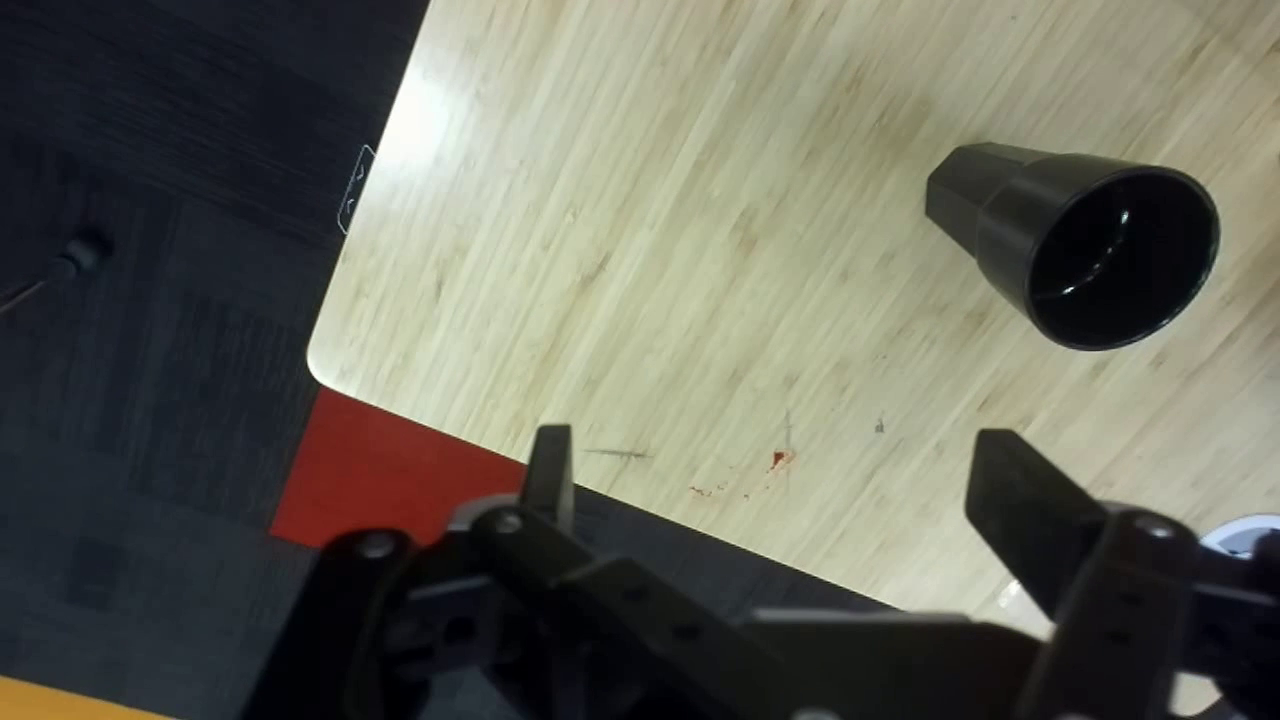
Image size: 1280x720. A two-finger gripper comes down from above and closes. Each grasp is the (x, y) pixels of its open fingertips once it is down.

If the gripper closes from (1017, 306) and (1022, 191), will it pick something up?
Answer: No

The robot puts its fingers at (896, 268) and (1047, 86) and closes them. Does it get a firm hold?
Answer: No

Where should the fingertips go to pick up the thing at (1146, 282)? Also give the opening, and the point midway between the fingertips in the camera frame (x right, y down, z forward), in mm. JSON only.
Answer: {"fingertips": [[1014, 327], [1153, 147]], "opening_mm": 90, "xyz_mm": [192, -53, 321]}

